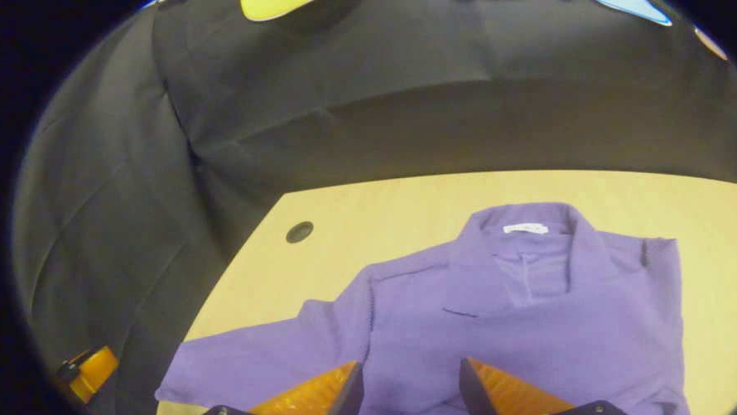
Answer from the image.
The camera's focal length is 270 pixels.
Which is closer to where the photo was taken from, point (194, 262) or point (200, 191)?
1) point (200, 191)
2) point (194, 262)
1
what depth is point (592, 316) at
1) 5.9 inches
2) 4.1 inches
1
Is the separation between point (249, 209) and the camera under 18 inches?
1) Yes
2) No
2
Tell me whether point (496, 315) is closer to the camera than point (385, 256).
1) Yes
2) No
1
